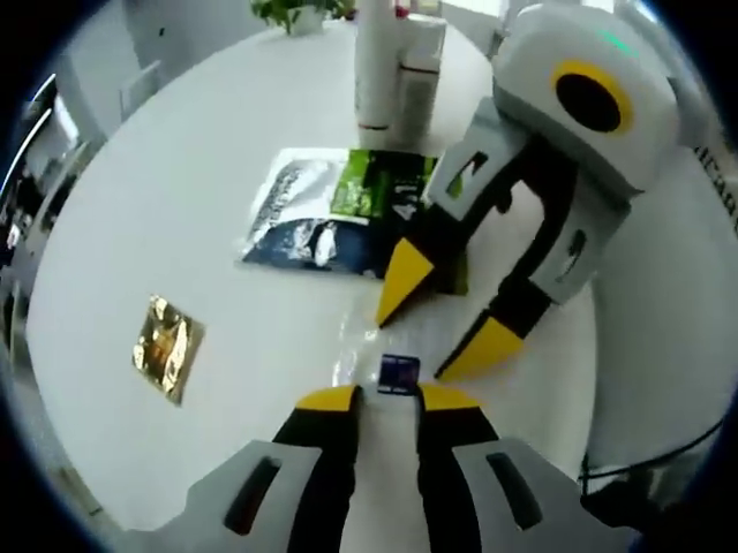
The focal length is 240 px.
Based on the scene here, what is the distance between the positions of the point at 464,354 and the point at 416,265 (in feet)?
0.157

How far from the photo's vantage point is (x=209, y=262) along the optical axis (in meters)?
0.149

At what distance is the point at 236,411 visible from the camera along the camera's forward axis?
0.111m

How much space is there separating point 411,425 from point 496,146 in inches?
5.72

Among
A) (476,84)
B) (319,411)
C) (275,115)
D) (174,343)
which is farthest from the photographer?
(476,84)

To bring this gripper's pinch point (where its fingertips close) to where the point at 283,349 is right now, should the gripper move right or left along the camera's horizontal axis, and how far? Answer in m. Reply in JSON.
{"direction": "left", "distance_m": 0.050}

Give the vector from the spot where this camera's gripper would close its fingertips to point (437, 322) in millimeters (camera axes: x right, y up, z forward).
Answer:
(39, 24, 13)

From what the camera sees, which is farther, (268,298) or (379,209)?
(379,209)

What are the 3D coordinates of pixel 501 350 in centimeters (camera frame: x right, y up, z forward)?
(5.7, -3.4, 9.8)

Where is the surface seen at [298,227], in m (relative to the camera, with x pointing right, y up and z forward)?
(-0.052, 0.033, 0.158)

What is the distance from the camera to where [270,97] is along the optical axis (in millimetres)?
256

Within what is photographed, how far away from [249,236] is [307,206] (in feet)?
0.153

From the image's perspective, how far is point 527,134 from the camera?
81 mm

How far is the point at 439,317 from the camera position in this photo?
139mm

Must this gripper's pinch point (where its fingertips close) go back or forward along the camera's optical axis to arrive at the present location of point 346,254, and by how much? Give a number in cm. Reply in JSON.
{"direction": "forward", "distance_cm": 2.6}

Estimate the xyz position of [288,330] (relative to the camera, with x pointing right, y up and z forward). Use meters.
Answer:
(-0.050, -0.031, 0.133)

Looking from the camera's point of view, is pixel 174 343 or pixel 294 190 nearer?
pixel 174 343

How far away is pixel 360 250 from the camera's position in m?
0.151

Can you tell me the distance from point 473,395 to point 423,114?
0.196 m

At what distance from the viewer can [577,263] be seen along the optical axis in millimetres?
80

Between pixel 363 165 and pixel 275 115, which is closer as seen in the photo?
pixel 363 165

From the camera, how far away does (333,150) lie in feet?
0.636

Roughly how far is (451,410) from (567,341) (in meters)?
0.123

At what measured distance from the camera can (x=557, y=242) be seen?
0.084 meters

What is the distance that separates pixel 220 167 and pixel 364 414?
9.70 inches

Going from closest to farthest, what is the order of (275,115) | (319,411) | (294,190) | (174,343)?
(319,411) → (174,343) → (294,190) → (275,115)

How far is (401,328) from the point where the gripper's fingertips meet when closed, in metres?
0.029
